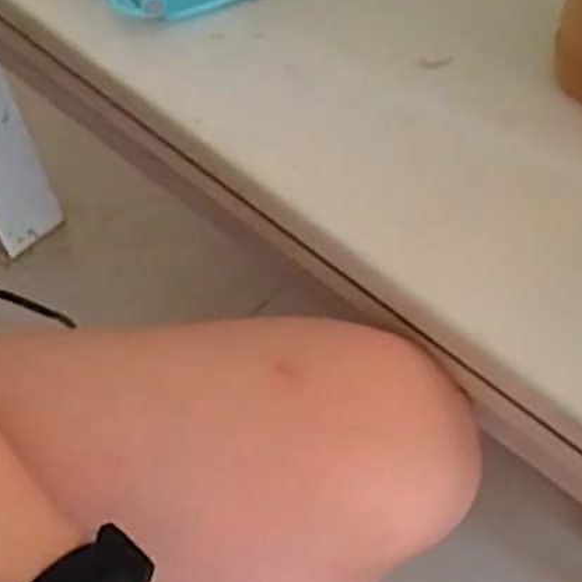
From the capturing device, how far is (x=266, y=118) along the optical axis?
1.193 feet

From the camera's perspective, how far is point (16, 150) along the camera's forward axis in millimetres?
830

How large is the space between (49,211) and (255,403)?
0.67 m

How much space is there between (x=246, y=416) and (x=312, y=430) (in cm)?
2.4

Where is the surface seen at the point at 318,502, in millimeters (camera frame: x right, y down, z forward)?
(10, 71, 295)

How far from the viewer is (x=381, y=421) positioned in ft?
0.97

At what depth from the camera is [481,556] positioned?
72.2 cm

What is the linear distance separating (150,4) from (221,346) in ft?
0.50

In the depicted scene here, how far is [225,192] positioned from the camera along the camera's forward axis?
14.55 inches

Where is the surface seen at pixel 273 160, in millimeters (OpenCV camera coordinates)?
(-6, -54, 357)

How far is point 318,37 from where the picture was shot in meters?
0.39

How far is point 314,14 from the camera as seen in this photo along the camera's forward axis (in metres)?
0.40

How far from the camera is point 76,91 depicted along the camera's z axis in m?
0.41

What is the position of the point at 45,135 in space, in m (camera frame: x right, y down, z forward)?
(-0.243, -0.159, 0.901)

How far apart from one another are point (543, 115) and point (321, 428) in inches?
6.64

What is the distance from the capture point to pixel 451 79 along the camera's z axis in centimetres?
37.1

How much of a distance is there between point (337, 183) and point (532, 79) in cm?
10.1
